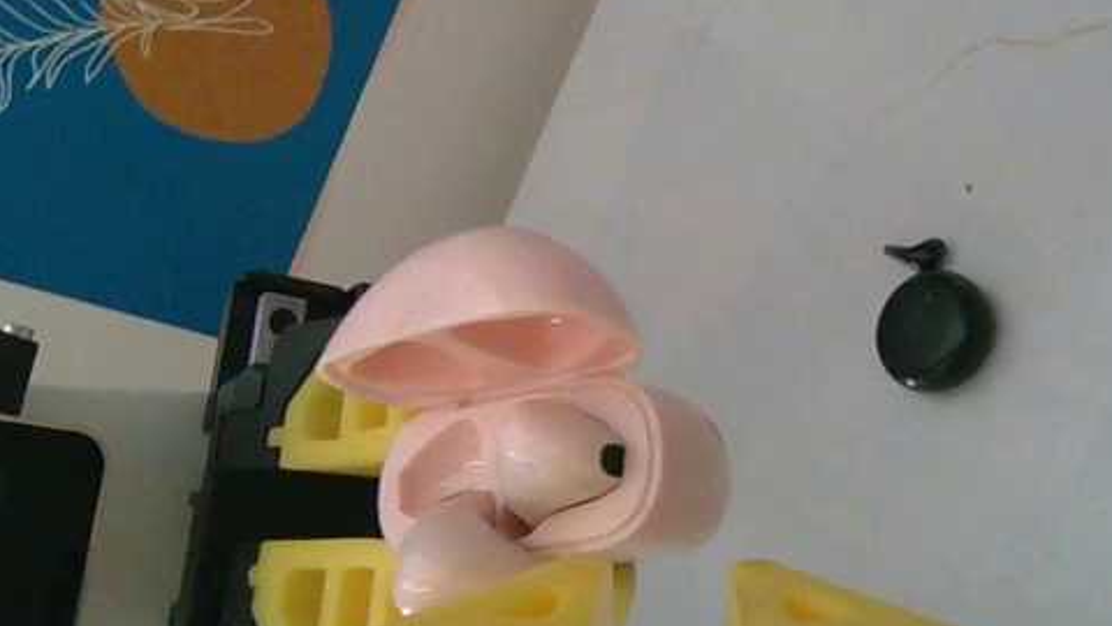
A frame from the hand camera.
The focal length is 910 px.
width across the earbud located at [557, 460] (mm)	13
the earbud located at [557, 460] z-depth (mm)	103
